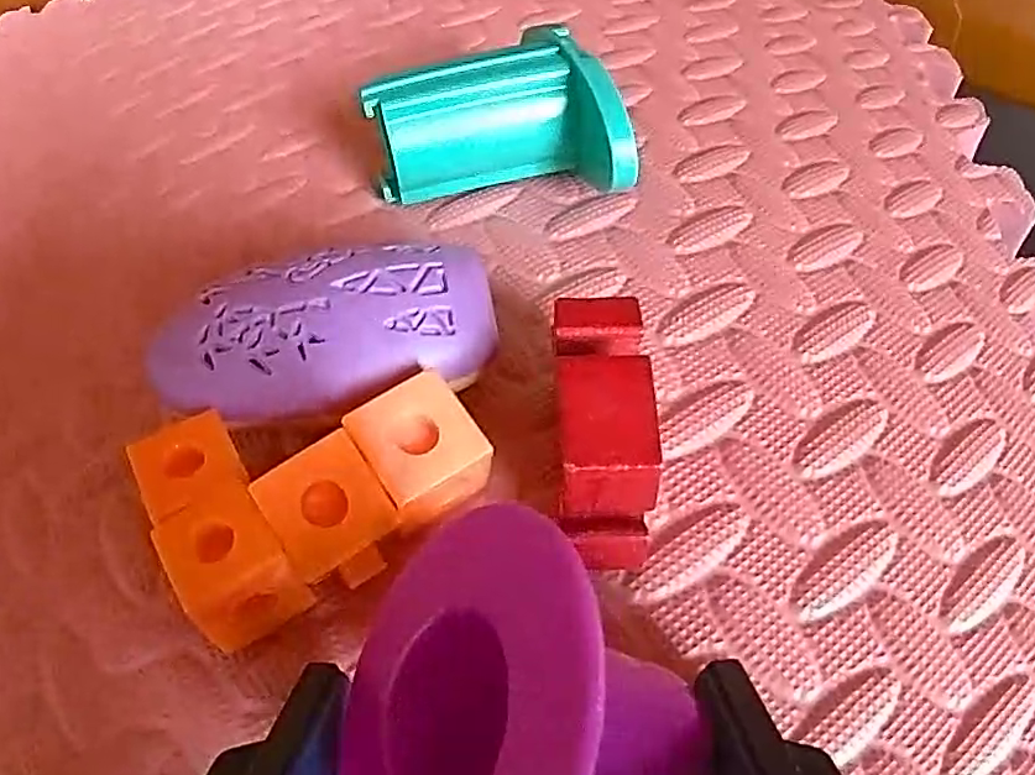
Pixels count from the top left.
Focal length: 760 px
Question: Longest visible extent of the red wooden notched block located at [602, 430], in centimetres?
Answer: 5 centimetres

Question: Pick the farther one: the wide round flange located at [475, 727] or the teal plastic spool located at [500, 121].
Answer: the teal plastic spool

Question: Measure the teal plastic spool located at [500, 121] to the wide round flange located at [475, 727], straight line. Give it in centimetres.
Answer: 14 centimetres

Question: At what distance from the camera does the red wooden notched block located at [602, 430] appear, in centimetres?
Answer: 12 centimetres

